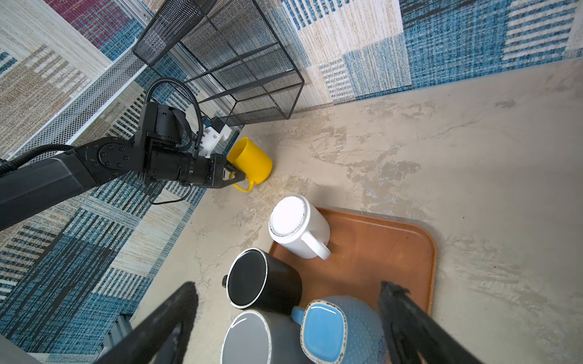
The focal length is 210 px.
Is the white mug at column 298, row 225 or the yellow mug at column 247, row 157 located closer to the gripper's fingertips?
the white mug
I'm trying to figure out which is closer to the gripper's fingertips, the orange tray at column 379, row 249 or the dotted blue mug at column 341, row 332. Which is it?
the dotted blue mug
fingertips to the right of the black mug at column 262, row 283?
yes
